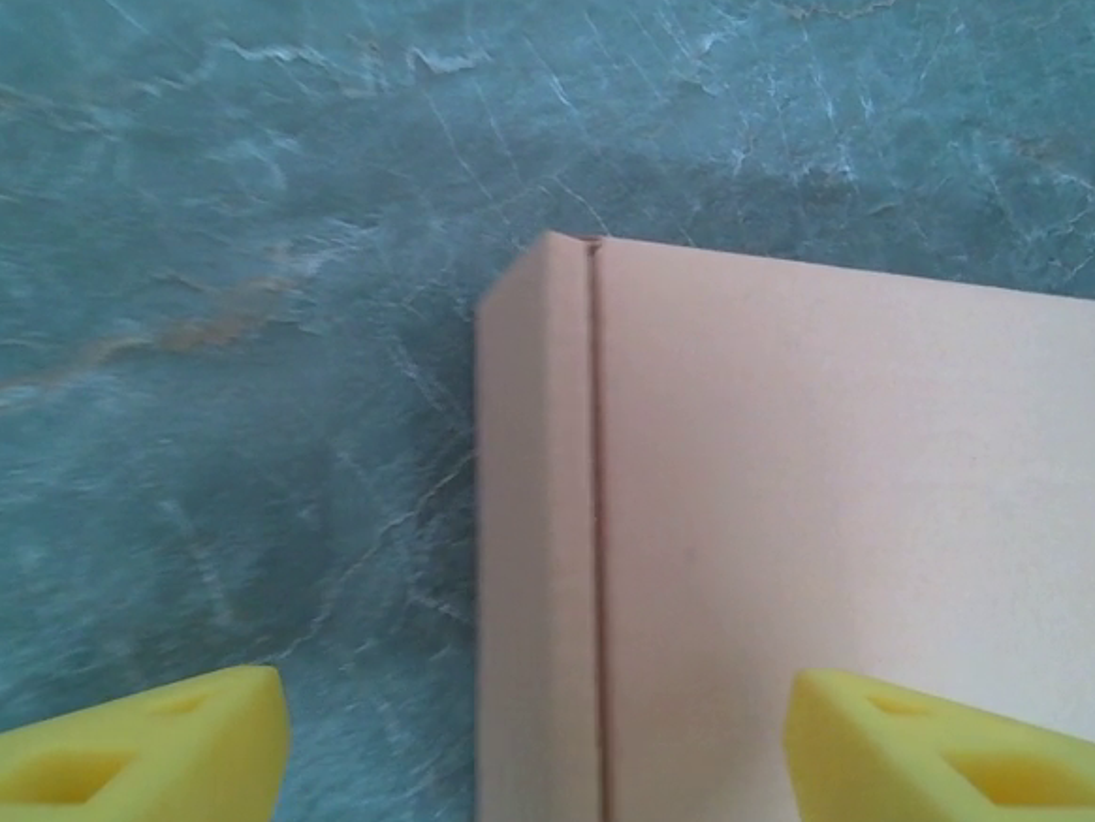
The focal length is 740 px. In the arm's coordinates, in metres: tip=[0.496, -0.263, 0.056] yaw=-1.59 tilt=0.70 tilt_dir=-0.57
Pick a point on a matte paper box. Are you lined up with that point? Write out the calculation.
Matte paper box: at (762, 469)
Where the gripper would land if lowered vertically: (528, 699)
Error right in the picture ≈ 0.034 m
Error up in the picture ≈ 0.030 m
Picture right, in the arm's axes = (cos(yaw), sin(yaw)) = (cos(-1.59), sin(-1.59)) = (-0.019, -1.000)
Picture up, in the arm's axes = (-sin(yaw), cos(yaw)) = (1.000, -0.019)
Move = error right × picture right + error up × picture up = 0.034 × (-0.019, -1.000) + 0.030 × (1.000, -0.019) = (0.029, -0.035) m
New position = tip + move = (0.496, -0.263) + (0.029, -0.035) = (0.525, -0.298) m
Length of the move = √(0.029² + (-0.035)²) = 0.045 m
Lined up (within 0.02 m)? 0.045 ≥ 0.02, so no
